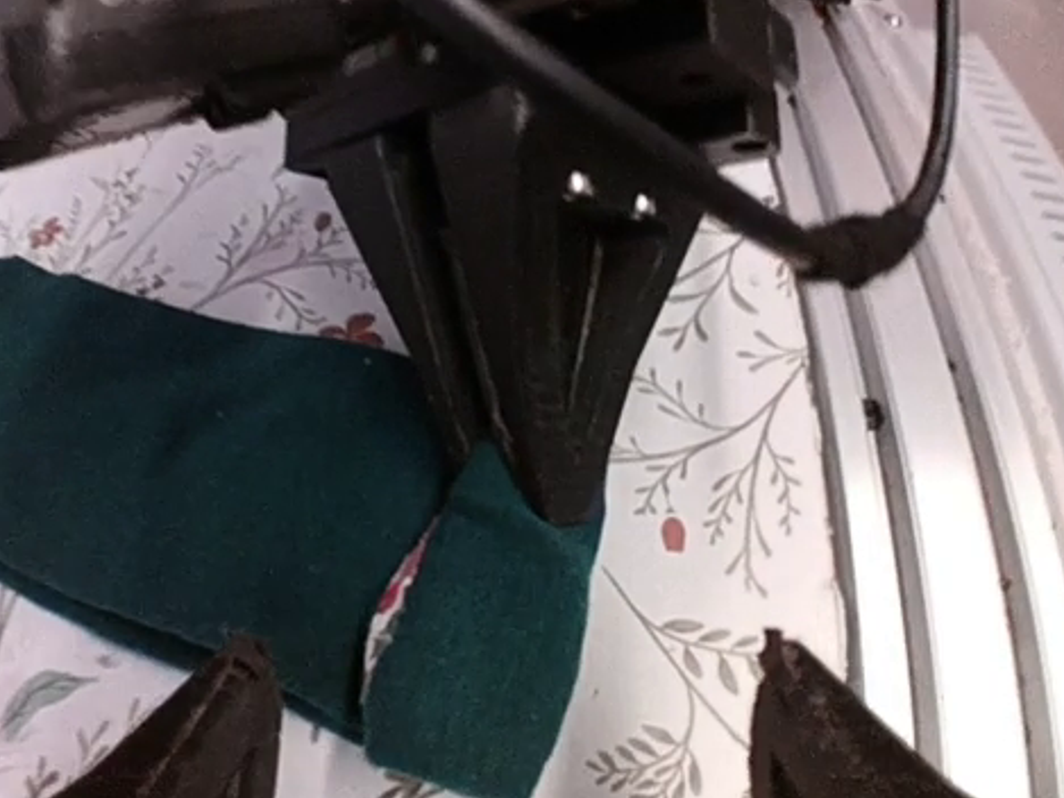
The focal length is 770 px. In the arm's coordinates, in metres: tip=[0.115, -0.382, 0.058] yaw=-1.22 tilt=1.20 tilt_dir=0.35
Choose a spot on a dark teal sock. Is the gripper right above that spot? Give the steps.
Dark teal sock: at (182, 479)
Spot straight below the gripper: (512, 714)
Error right in the picture ~ -0.076 m
Error up in the picture ~ 0.054 m
Picture right, in the arm's axes = (cos(yaw), sin(yaw)) = (cos(-1.22), sin(-1.22)) = (0.344, -0.939)
Picture up, in the arm's axes = (-sin(yaw), cos(yaw)) = (0.939, 0.344)
Move = error right * picture right + error up * picture up = -0.076 * (0.344, -0.939) + 0.054 * (0.939, 0.344) = (0.025, 0.090) m
Target = tip + move = (0.115, -0.382) + (0.025, 0.090) = (0.140, -0.292) m
Length of the move = sqrt(0.025**2 + 0.090**2) = 0.093 m
Lined up (within 0.02 m)? 0.093 >= 0.02, so no
